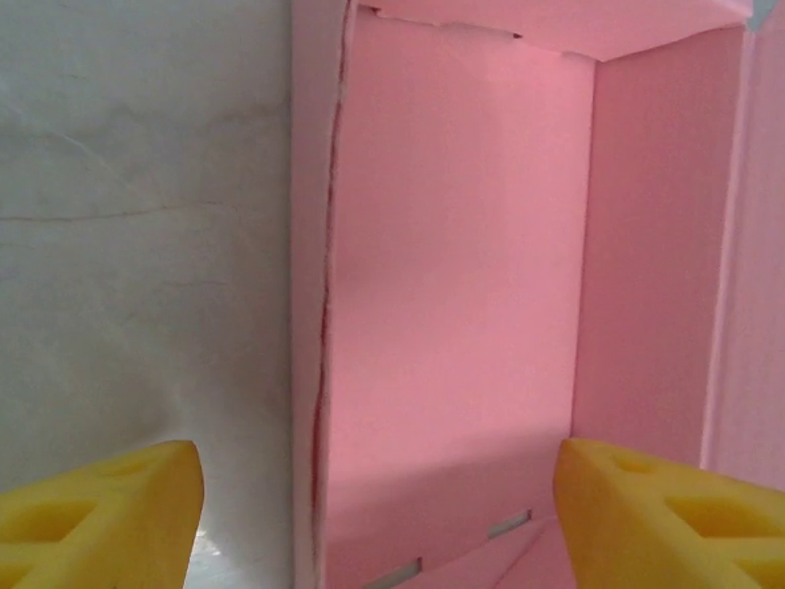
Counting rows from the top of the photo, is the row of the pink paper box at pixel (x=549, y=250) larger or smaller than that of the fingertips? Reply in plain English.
The row number is smaller for the pink paper box at pixel (x=549, y=250).

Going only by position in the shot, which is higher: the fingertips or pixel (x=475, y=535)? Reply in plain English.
The fingertips are higher in the shot.

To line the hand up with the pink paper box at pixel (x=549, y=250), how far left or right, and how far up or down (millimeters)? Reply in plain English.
You point straight at the pink paper box at pixel (x=549, y=250) after moving 53 mm to the right and 9 mm up.

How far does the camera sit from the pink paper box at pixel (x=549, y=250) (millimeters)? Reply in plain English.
Seen from the camera, the pink paper box at pixel (x=549, y=250) lies at a depth of 158 mm.

